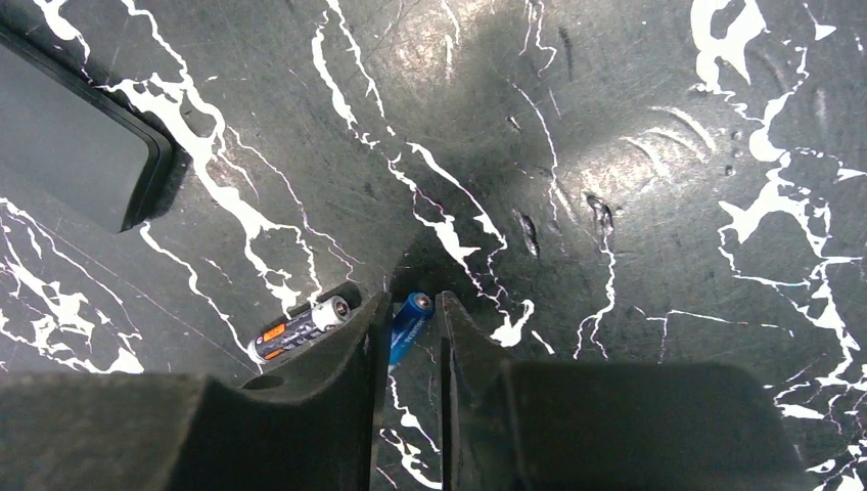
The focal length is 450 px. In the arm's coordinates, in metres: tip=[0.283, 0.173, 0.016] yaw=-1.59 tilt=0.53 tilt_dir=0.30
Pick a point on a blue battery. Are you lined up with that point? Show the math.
Blue battery: at (413, 314)
Where the gripper would land: (410, 302)
Gap right in the image ≈ 0.001 m
Gap up in the image ≈ -0.004 m
Image right, in the arm's axes = (cos(yaw), sin(yaw)) = (cos(-1.59), sin(-1.59)) = (-0.019, -1.000)
Image up, in the arm's axes = (-sin(yaw), cos(yaw)) = (1.000, -0.019)
Move = gap right · image right + gap up · image up = 0.001 · (-0.019, -1.000) + (-0.004) · (1.000, -0.019) = (-0.004, -0.001) m
Target = tip + move = (0.283, 0.173) + (-0.004, -0.001) = (0.279, 0.172) m
Length of the move = √((-0.004)² + (-0.001)²) = 0.004 m
Lined up (within 0.02 m)? 0.004 < 0.02, so yes
